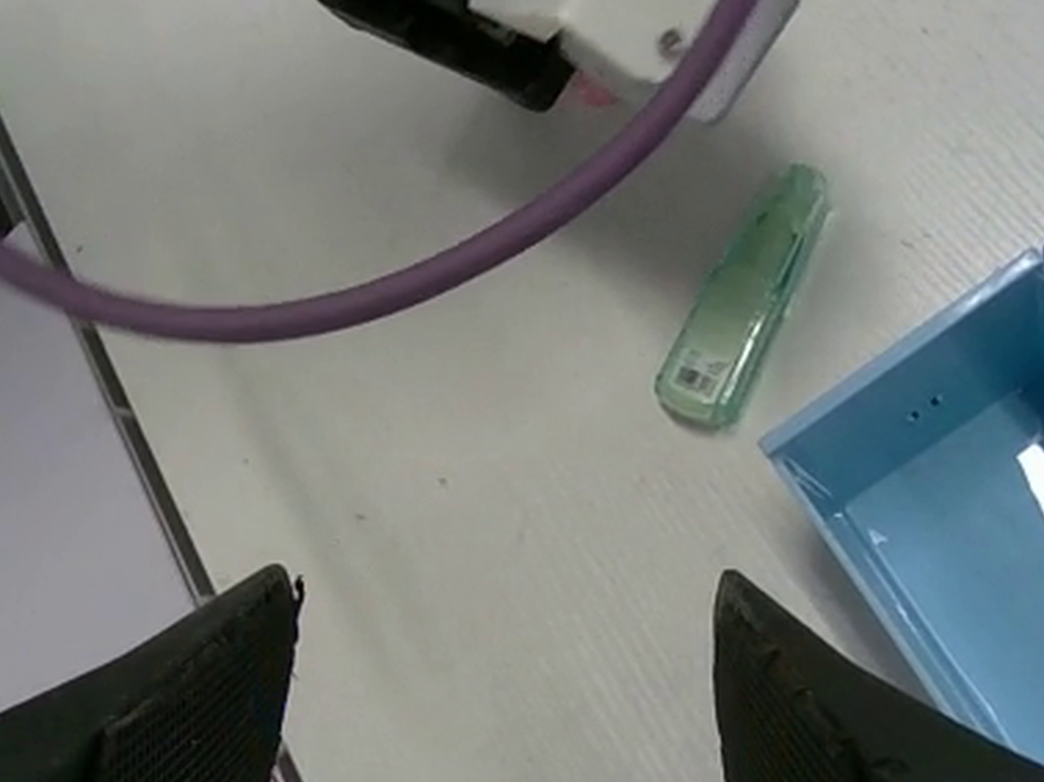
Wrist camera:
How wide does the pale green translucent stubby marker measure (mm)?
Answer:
26 mm.
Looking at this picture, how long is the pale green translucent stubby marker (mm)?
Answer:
87 mm.
